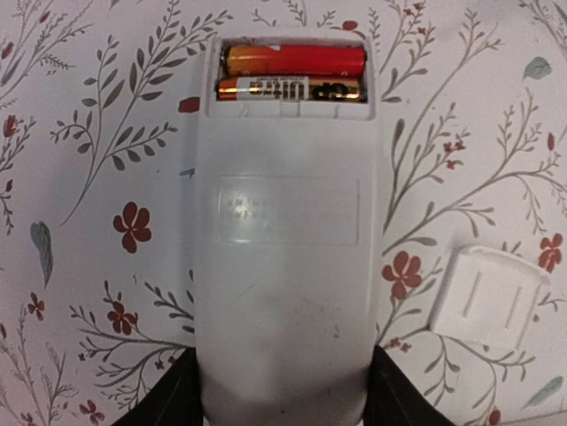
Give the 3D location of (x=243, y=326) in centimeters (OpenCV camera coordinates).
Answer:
(-1.1, 3.2, 8.0)

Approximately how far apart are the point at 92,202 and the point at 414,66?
0.432 feet

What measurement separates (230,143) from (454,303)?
9.4 cm

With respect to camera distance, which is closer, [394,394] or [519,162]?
[394,394]

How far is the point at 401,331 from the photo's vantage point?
9.5 centimetres

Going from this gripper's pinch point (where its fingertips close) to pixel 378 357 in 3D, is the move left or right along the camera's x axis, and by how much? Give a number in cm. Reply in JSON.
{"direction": "right", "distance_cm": 3.0}

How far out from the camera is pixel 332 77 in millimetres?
87

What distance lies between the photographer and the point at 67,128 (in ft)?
0.33

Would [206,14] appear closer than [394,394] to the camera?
No

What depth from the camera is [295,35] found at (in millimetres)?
87

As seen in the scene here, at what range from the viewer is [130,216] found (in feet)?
0.33

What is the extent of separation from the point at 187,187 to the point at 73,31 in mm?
102

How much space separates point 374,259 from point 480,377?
80 mm

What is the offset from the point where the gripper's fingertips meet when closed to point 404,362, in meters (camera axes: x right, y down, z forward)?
(0.044, 0.004, 0.001)

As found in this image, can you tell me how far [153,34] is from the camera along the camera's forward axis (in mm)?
101

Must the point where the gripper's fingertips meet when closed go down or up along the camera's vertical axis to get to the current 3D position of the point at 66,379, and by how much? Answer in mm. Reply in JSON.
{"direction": "down", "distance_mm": 26}

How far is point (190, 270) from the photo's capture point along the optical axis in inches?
3.87

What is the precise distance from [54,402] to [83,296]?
0.229ft

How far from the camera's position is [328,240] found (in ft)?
0.26

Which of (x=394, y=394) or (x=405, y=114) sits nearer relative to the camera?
(x=394, y=394)

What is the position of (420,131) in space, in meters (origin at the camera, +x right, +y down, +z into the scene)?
(0.049, -0.027, 0.096)

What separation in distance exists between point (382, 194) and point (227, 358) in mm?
70

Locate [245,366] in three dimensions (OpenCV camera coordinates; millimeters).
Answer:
(-10, 45, 79)

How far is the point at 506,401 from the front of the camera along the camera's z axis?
92 millimetres

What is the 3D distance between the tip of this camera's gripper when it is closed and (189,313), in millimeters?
36
